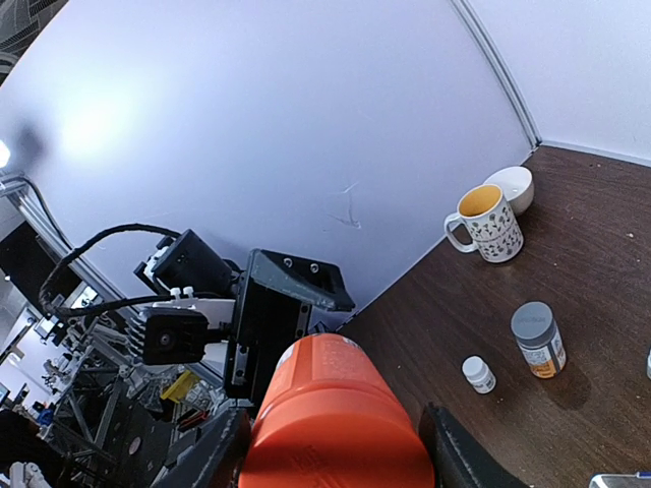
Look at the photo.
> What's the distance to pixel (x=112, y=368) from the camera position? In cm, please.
around 346.4 cm
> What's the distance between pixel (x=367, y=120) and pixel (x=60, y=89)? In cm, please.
around 64.7 cm
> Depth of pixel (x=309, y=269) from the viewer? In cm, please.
around 24.2 cm
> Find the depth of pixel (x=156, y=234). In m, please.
around 0.647 m
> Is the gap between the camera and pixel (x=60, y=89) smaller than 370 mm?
nope
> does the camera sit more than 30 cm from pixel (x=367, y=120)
yep
